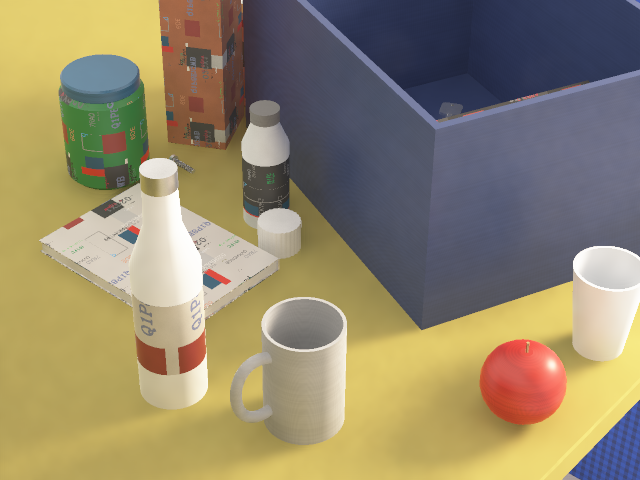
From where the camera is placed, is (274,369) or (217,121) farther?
(217,121)

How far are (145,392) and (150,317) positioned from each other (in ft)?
0.304

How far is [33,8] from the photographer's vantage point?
1.788 metres

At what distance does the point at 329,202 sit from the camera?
138.9 centimetres

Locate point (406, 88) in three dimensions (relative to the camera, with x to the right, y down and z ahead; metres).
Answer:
(0.103, -0.181, 1.623)

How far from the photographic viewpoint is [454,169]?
117.4 centimetres

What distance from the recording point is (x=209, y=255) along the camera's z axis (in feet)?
4.381

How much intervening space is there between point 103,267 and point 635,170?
518 mm

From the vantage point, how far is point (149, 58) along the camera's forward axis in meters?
1.683

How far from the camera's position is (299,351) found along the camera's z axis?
1086mm

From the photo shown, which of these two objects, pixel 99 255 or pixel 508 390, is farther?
pixel 99 255

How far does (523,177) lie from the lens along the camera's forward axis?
4.000 ft

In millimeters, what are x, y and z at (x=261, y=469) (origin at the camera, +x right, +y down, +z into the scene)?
(-48, 190, 1124)

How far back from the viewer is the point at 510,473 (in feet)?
3.684

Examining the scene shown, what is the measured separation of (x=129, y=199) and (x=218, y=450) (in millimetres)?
366

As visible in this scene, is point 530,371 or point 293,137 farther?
point 293,137

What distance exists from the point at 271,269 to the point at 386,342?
0.492 ft

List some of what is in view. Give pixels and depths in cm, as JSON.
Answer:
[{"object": "bottle", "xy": [265, 163], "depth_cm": 134.6}, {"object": "cap", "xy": [279, 232], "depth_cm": 133.9}]
